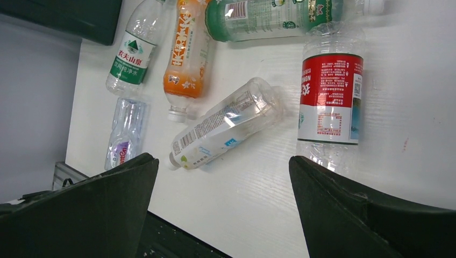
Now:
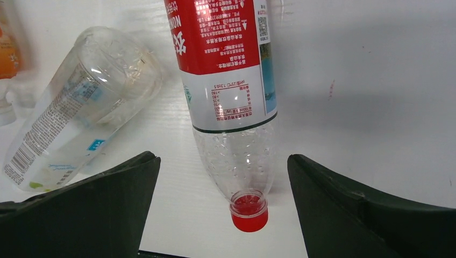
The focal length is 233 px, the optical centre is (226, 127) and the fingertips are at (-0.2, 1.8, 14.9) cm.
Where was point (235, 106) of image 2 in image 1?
[330, 127]
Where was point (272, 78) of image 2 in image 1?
[358, 120]
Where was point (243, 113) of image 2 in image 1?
[334, 132]
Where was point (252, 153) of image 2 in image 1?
[334, 162]
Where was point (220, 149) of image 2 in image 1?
[314, 153]
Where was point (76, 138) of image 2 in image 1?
[224, 132]
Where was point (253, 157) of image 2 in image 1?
[334, 165]
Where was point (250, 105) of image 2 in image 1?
[340, 129]
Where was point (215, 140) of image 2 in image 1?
[312, 147]
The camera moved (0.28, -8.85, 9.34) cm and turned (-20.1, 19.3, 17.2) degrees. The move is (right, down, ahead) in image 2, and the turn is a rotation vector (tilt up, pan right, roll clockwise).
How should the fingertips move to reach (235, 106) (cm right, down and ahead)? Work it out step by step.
Same point in image 1: (330, 127)
Lens distortion: small
Without the rotation = (330, 127) rotated by (20.1, -19.3, -17.2) degrees = (233, 26)
Disparity in y = 26 − 106 = -80 px
Pixels from centre = 26 − 127 = -101 px
Depth = (focal length × move down − pixels from centre × move ahead) ÷ disparity = (233 × (-8.85) − (-101) × 9.34) ÷ (-80) = (-2062.05 − (-943.34)) ÷ (-80) = -1118.71 ÷ (-80) = 14.0 cm
Right of the camera = (x − centre x) × depth ÷ focal length = (235 − 226) × 14.0 ÷ 233 = 0.5 cm
Down from the camera = (y − centre y) × depth ÷ focal length = (106 − 127) × 14.0 ÷ 233 = -1.3 cm
Offset = (right, down, depth) − fingertips = (0.5, -1.3, 14.0) − (-0.2, 1.8, 14.9) = (0.7, -3.1, -0.9) cm
Is that point where the fingertips would close? no
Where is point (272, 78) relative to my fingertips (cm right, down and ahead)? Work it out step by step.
Same point in image 1: (358, 120)
Lens distortion: small
Without the rotation = (358, 120) rotated by (20.1, -19.3, -17.2) degrees = (256, 13)
Disparity in y = 13 − 78 = -65 px
Pixels from centre = 13 − 127 = -114 px
Depth = (focal length × move down − pixels from centre × move ahead) ÷ disparity = (233 × (-8.85) − (-114) × 9.34) ÷ (-65) = (-2062.05 − (-1064.76)) ÷ (-65) = -997.29 ÷ (-65) = 15.3 cm
Right of the camera = (x − centre x) × depth ÷ focal length = (272 − 226) × 15.3 ÷ 233 = 3.0 cm
Down from the camera = (y − centre y) × depth ÷ focal length = (78 − 127) × 15.3 ÷ 233 = -3.2 cm
Offset = (right, down, depth) − fingertips = (3.0, -3.2, 15.3) − (-0.2, 1.8, 14.9) = (3.2, -5.0, 0.4) cm
Is that point where the fingertips would close? no
